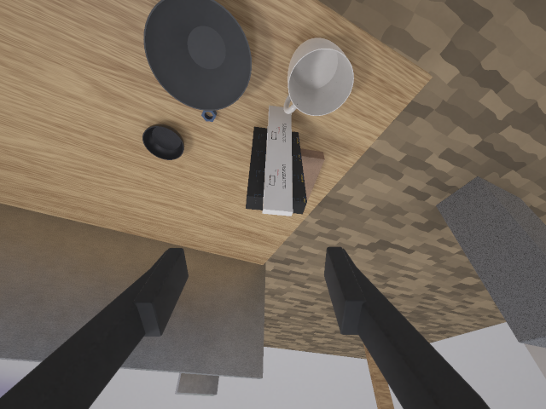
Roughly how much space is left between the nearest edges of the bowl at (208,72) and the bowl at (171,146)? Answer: About 93 mm
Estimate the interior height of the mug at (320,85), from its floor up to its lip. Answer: About 86 mm
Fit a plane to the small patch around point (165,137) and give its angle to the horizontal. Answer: About 0 degrees
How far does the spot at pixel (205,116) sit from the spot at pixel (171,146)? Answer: About 120 mm
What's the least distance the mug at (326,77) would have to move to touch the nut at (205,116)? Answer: About 141 mm
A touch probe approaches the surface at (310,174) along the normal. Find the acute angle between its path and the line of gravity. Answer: About 0 degrees
